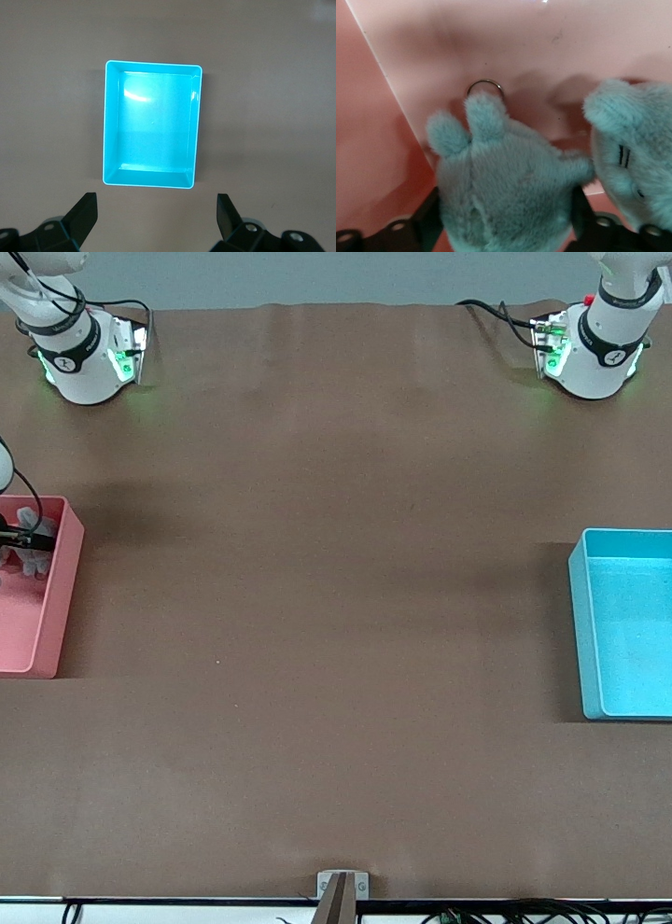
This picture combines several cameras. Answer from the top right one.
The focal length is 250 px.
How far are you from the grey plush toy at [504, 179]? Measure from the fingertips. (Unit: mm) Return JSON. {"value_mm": 49}
